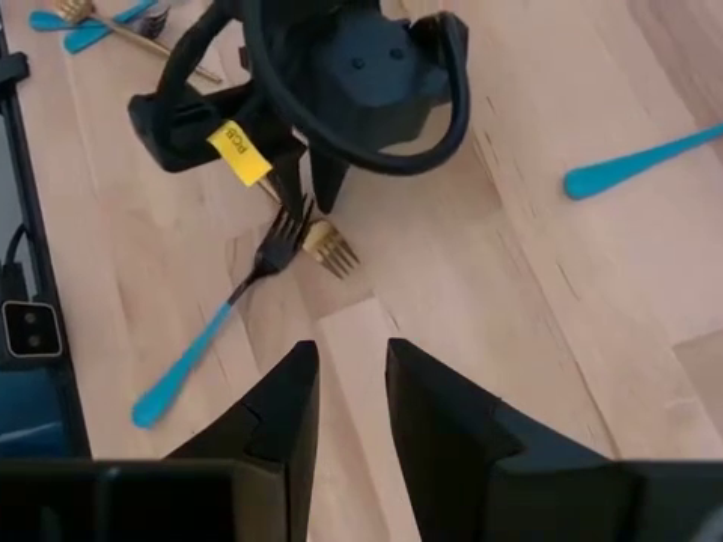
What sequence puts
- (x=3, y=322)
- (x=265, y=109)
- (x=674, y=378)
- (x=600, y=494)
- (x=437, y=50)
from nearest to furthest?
(x=600, y=494), (x=437, y=50), (x=265, y=109), (x=674, y=378), (x=3, y=322)

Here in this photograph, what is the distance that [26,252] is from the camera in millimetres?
385

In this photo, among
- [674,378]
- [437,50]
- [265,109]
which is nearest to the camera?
[437,50]

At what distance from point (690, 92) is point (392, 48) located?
19.5 cm

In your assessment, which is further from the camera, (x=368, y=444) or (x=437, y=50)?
(x=368, y=444)

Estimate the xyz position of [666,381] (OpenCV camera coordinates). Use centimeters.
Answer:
(16.1, 5.9, 27.5)

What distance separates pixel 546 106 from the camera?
1.024 ft

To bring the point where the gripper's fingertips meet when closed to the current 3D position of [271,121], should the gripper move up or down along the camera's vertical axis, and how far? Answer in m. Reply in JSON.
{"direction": "up", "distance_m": 0.094}

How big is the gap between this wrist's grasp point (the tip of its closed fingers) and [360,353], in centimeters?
20.4

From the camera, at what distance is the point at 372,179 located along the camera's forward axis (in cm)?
32.8

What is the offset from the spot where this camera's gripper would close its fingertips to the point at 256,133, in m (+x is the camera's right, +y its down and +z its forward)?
(-0.051, -0.087, 0.127)

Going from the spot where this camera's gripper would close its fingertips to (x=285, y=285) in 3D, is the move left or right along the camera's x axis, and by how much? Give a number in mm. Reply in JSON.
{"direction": "left", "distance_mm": 51}

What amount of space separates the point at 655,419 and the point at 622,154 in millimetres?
148

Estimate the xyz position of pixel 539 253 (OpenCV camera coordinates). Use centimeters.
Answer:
(10.4, -1.0, 29.9)

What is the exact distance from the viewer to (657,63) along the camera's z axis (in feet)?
0.992

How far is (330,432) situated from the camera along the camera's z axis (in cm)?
30.6

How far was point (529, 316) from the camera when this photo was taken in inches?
11.57

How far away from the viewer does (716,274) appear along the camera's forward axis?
0.914 ft

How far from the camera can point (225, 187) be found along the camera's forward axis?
352 millimetres

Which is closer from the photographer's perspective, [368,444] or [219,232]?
[368,444]

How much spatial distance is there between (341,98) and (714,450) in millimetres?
257

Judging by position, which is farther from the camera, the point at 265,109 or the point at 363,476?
the point at 363,476

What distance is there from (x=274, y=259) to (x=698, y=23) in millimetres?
288

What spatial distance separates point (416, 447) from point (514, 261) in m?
0.228

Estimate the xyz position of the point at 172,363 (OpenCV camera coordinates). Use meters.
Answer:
(-0.136, 0.066, 0.337)

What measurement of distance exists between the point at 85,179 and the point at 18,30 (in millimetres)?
185

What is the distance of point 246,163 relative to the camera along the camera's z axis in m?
0.223
